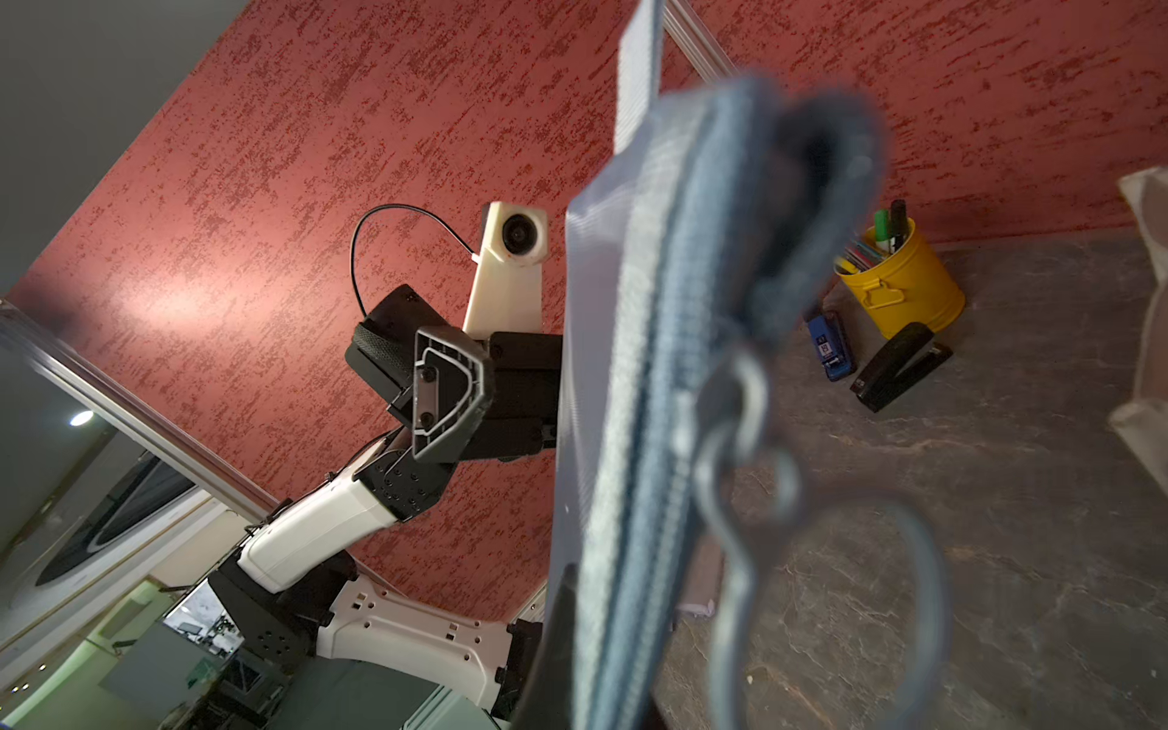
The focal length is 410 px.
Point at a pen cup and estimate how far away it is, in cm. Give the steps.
Position in the image: (906, 290)
Opposite edges: (884, 259), (939, 331)
Size in pixels = sqrt((939 - 884)^2 + (331 - 259)^2) = 91 px
Physical size: about 11.3 cm
Depth = focal length * physical size / size in pixels = 410 * 11.3 / 91 = 50.9 cm
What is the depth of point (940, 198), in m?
0.564
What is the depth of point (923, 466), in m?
0.409
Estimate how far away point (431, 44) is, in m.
0.632
